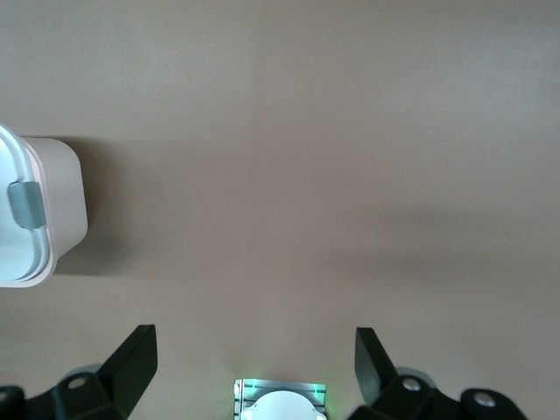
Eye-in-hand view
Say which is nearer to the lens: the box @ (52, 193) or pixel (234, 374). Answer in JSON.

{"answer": "box @ (52, 193)"}

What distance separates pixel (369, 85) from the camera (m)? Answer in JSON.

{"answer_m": 0.563}

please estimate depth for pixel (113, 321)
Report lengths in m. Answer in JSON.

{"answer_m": 0.696}

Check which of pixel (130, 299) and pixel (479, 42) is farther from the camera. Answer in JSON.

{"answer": "pixel (130, 299)"}

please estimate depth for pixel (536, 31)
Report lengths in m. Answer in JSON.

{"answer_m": 0.536}

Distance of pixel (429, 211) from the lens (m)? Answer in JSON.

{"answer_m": 0.615}

